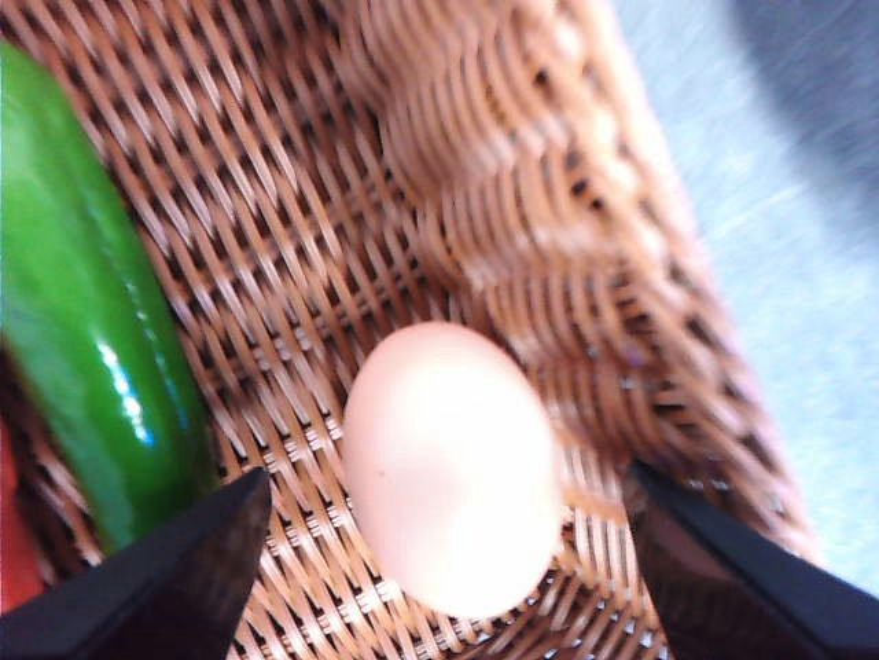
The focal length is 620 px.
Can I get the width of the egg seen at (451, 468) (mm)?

about 45 millimetres

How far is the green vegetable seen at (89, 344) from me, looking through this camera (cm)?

about 11.0 centimetres

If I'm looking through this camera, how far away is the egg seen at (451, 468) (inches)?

about 4.7 inches

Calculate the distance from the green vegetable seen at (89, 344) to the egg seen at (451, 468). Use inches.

about 2.7 inches

